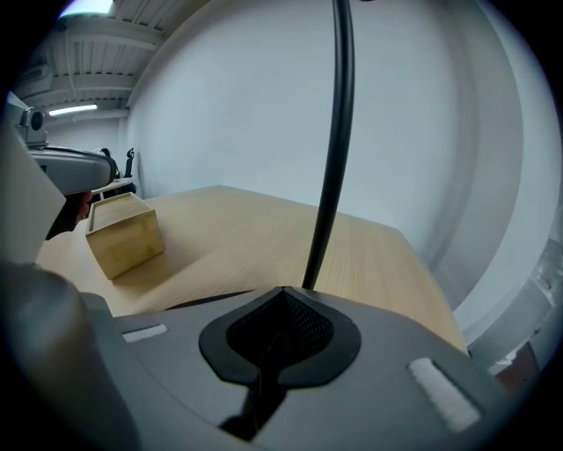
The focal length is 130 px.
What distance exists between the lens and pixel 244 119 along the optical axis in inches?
23.46

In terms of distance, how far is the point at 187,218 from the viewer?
0.338 meters

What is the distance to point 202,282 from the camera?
16.5 centimetres

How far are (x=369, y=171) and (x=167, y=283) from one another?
2.207ft

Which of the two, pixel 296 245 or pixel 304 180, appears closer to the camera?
pixel 296 245

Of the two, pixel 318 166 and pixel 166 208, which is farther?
pixel 318 166

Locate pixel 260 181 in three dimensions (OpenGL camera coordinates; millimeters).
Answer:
(-116, 225, -681)

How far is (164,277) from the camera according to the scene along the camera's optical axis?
0.153 meters

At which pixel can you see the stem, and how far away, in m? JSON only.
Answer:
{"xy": [333, 132], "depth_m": 0.064}

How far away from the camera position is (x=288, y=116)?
0.510 meters

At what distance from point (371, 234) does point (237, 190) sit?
65.7 centimetres

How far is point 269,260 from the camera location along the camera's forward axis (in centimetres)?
23.3

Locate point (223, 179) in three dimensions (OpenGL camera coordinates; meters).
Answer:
(-0.376, 0.283, -0.786)

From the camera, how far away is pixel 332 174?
6.6cm

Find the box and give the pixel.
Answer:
(123, 233)

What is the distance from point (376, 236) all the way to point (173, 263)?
0.527m

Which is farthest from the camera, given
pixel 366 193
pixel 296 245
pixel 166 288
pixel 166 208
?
pixel 366 193

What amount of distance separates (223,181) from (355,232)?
79.7 centimetres

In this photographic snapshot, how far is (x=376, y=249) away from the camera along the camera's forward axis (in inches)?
12.00
